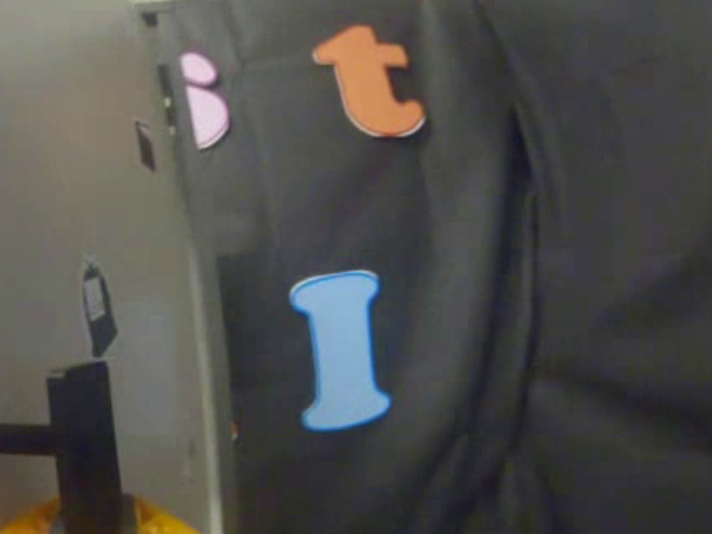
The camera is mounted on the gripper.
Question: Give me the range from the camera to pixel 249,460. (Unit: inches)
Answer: It's about 34.3 in away.

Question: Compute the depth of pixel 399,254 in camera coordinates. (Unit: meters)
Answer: Looks like 0.955 m.

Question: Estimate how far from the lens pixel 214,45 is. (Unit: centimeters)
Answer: Maybe 93.8 cm.

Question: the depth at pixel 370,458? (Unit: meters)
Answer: I'd say 0.920 m.

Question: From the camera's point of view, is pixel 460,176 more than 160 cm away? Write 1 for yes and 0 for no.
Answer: 0

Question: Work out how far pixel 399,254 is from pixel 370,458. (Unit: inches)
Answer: 15.9 in or so.

